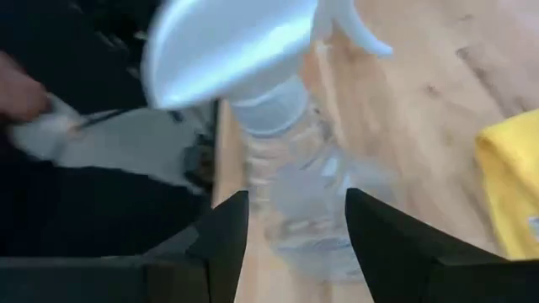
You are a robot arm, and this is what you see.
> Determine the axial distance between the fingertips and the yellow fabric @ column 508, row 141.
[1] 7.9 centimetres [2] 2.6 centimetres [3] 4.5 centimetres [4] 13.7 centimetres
[4] 13.7 centimetres
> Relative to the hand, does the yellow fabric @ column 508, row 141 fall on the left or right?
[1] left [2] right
[2] right
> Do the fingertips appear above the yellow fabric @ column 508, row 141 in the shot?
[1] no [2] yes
[1] no
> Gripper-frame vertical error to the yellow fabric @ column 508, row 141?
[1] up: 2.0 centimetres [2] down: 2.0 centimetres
[2] down: 2.0 centimetres
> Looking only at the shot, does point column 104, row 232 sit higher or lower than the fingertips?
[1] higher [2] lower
[2] lower
